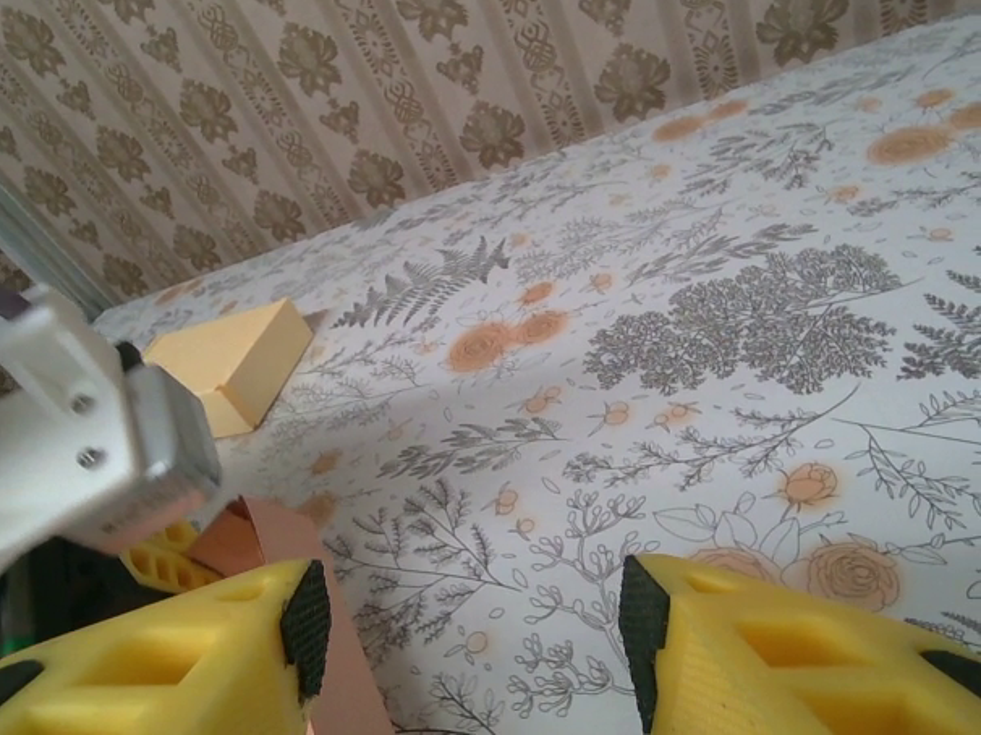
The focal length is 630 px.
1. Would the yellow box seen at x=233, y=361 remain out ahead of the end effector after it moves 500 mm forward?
no
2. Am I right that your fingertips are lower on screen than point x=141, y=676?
No.
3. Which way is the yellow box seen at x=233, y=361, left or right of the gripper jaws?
Confirmed: left.
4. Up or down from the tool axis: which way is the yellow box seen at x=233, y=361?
Go down.
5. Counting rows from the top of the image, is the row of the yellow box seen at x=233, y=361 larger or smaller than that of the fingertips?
The row number is smaller for the yellow box seen at x=233, y=361.
